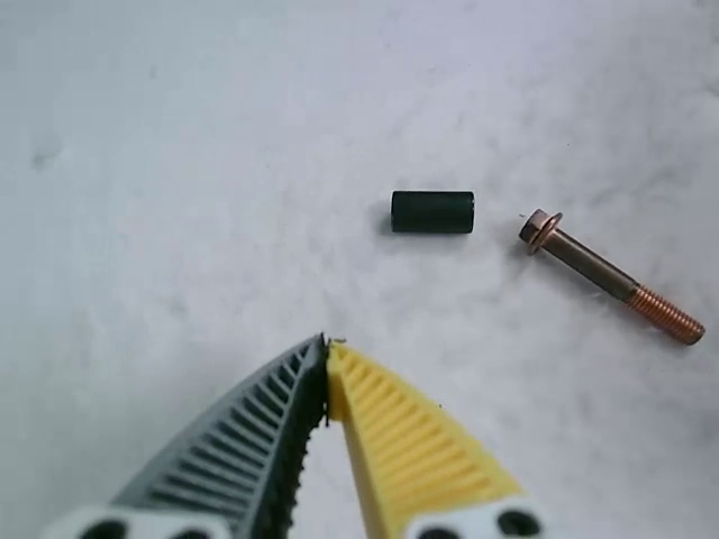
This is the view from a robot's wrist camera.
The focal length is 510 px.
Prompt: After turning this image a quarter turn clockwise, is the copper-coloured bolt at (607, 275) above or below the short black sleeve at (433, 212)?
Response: Below.

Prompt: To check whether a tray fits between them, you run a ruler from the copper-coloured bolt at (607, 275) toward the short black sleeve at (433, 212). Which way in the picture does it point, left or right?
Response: Left.

